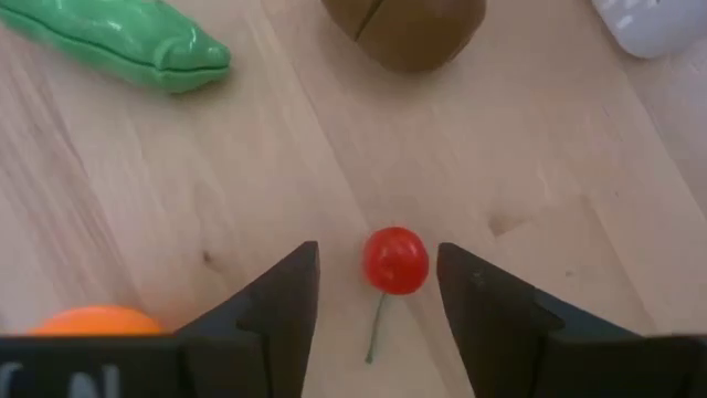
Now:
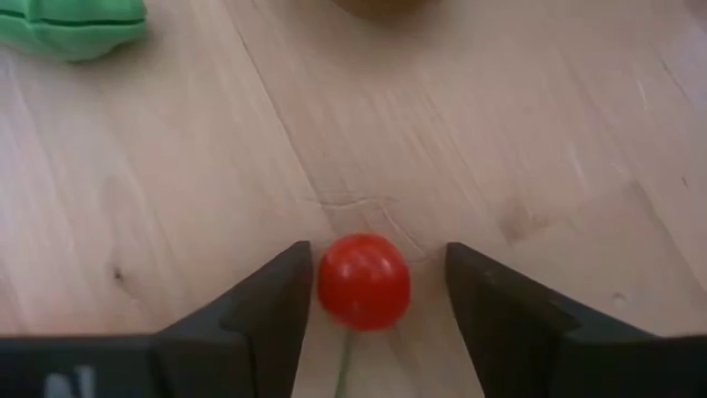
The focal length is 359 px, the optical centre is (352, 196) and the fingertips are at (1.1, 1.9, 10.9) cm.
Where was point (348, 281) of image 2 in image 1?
[386, 258]
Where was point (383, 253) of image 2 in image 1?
[409, 240]
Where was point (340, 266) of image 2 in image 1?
[380, 249]
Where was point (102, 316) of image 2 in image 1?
[194, 287]
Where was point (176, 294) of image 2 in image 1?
[251, 272]
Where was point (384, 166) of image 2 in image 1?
[406, 179]
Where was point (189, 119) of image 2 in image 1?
[259, 140]
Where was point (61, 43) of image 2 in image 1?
[173, 83]
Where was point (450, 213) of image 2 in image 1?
[453, 214]
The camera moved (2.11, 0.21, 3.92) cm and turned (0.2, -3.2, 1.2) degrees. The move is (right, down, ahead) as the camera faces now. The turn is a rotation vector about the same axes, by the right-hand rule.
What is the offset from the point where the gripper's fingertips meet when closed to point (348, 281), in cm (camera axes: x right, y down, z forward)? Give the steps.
In image 1: (386, 258)
Lens distortion: small
With the camera's turn undone = (386, 258) rotated by (-0.2, 3.2, -1.2) degrees = (408, 259)
Parallax in x = 408 - 348 = 60 px
Pixels from centre = 408 - 352 = 56 px
Depth = (focal length * move right - pixels from centre * move ahead) / parallax = (359 * 2.11 - 56 * 3.92) / 60 = (757.49 - 219.52) / 60 = 537.97 / 60 = 9.0 cm
Right of the camera = (x - centre x) * depth / focal length = (348 - 352) * 9.0 / 359 = -0.1 cm
Down from the camera = (y - centre y) * depth / focal length = (281 - 196) * 9.0 / 359 = 2.1 cm
Offset = (right, down, depth) - fingertips = (-0.1, 2.1, 9.0) - (1.1, 1.9, 10.9) = (-1.2, 0.2, -1.9) cm
Between the fingers? yes
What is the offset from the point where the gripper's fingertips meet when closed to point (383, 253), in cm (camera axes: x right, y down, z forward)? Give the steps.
In image 1: (409, 240)
Lens distortion: small
With the camera's turn undone = (409, 240) rotated by (-0.2, 3.2, -1.2) degrees = (431, 240)
Parallax in x = 431 - 383 = 48 px
Pixels from centre = 431 - 352 = 79 px
Depth = (focal length * move right - pixels from centre * move ahead) / parallax = (359 * 2.11 - 79 * 3.92) / 48 = (757.49 - 309.68) / 48 = 447.81 / 48 = 9.3 cm
Right of the camera = (x - centre x) * depth / focal length = (383 - 352) * 9.3 / 359 = 0.8 cm
Down from the camera = (y - centre y) * depth / focal length = (253 - 196) * 9.3 / 359 = 1.5 cm
Offset = (right, down, depth) - fingertips = (0.8, 1.5, 9.3) - (1.1, 1.9, 10.9) = (-0.3, -0.4, -1.6) cm
Between the fingers? yes
